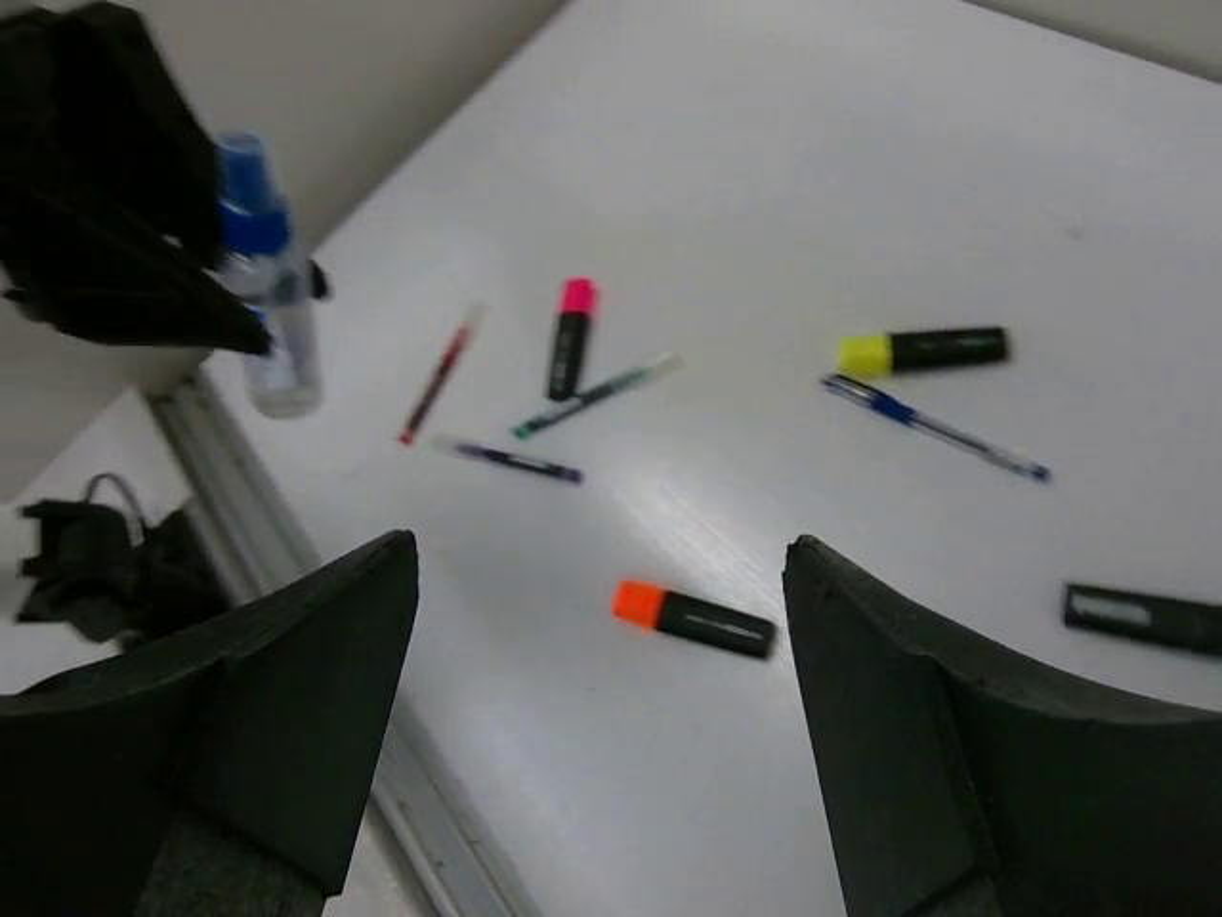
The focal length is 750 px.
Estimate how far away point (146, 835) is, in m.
0.067
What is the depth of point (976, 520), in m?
0.449
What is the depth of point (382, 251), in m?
0.743
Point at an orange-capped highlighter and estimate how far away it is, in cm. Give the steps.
Location: (652, 606)
Endpoints: (615, 596), (772, 644)
Size in the image = sqrt((772 - 615)^2 + (644 - 596)^2) = 164 px
Real size ≈ 10.5 cm
Distance from the camera = focal length * real size / size in the image = 750 * 10.5 / 164 = 48.0 cm
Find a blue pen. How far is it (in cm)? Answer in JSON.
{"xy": [860, 392], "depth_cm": 50.0}
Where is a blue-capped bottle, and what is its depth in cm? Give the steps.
Location: (264, 272)
Endpoints: (222, 280), (309, 270)
Size in the image = sqrt((309 - 222)^2 + (280 - 270)^2) = 88 px
Real size ≈ 3.2 cm
Distance from the camera = focal length * real size / size in the image = 750 * 3.2 / 88 = 27.3 cm
